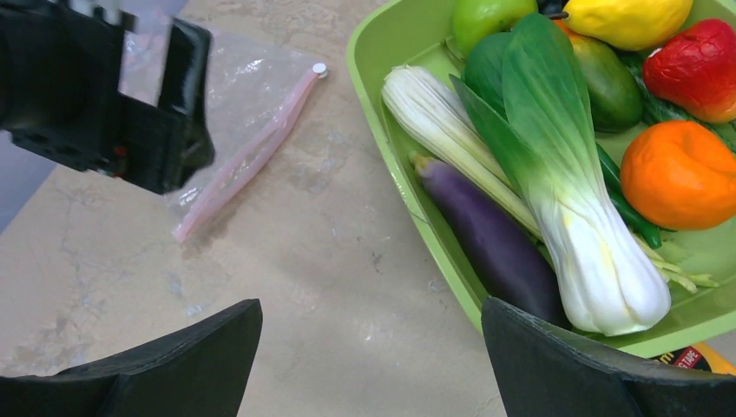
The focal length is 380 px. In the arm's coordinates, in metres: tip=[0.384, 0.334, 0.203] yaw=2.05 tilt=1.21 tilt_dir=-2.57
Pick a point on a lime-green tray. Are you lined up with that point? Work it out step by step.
Lime-green tray: at (397, 38)
Spot straight below the gripper: (426, 356)
Error right in the picture: about 0.001 m
Error up in the picture: about 0.298 m
Picture right, in the arm's axes = (cos(yaw), sin(yaw)) = (cos(2.05), sin(2.05)) = (-0.461, 0.887)
Picture up, in the arm's axes = (-sin(yaw), cos(yaw)) = (-0.887, -0.461)
Move = error right * picture right + error up * picture up = 0.001 * (-0.461, 0.887) + 0.298 * (-0.887, -0.461) = (-0.265, -0.136) m
New position = tip + move = (0.384, 0.334) + (-0.265, -0.136) = (0.119, 0.198) m
Length of the move = sqrt((-0.265)^2 + (-0.136)^2) = 0.298 m
Lined up (within 0.02 m)? 0.298 >= 0.02, so no
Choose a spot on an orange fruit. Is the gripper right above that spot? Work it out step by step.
Orange fruit: at (678, 164)
Spot straight below the gripper: (426, 356)
Error right in the picture: about 0.185 m
Error up in the picture: about 0.104 m
Picture right, in the arm's axes = (cos(yaw), sin(yaw)) = (cos(2.05), sin(2.05)) = (-0.461, 0.887)
Picture up, in the arm's axes = (-sin(yaw), cos(yaw)) = (-0.887, -0.461)
Move = error right * picture right + error up * picture up = 0.185 * (-0.461, 0.887) + 0.104 * (-0.887, -0.461) = (-0.178, 0.116) m
New position = tip + move = (0.384, 0.334) + (-0.178, 0.116) = (0.206, 0.450) m
Length of the move = sqrt((-0.178)^2 + 0.116^2) = 0.212 m
Lined up (within 0.02 m)? 0.212 >= 0.02, so no
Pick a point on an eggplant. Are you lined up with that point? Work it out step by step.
Eggplant: at (515, 273)
Spot straight below the gripper: (426, 356)
Error right in the picture: about 0.074 m
Error up in the picture: about 0.049 m
Picture right, in the arm's axes = (cos(yaw), sin(yaw)) = (cos(2.05), sin(2.05)) = (-0.461, 0.887)
Picture up, in the arm's axes = (-sin(yaw), cos(yaw)) = (-0.887, -0.461)
Move = error right * picture right + error up * picture up = 0.074 * (-0.461, 0.887) + 0.049 * (-0.887, -0.461) = (-0.078, 0.043) m
New position = tip + move = (0.384, 0.334) + (-0.078, 0.043) = (0.306, 0.377) m
Length of the move = sqrt((-0.078)^2 + 0.043^2) = 0.089 m
Lined up (within 0.02 m)? 0.089 >= 0.02, so no
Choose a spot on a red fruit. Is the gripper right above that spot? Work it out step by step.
Red fruit: at (688, 71)
Spot straight below the gripper: (426, 356)
Error right in the picture: about 0.213 m
Error up in the picture: about 0.176 m
Picture right, in the arm's axes = (cos(yaw), sin(yaw)) = (cos(2.05), sin(2.05)) = (-0.461, 0.887)
Picture up, in the arm's axes = (-sin(yaw), cos(yaw)) = (-0.887, -0.461)
Move = error right * picture right + error up * picture up = 0.213 * (-0.461, 0.887) + 0.176 * (-0.887, -0.461) = (-0.254, 0.108) m
New position = tip + move = (0.384, 0.334) + (-0.254, 0.108) = (0.130, 0.442) m
Length of the move = sqrt((-0.254)^2 + 0.108^2) = 0.276 m
Lined up (within 0.02 m)? 0.276 >= 0.02, so no
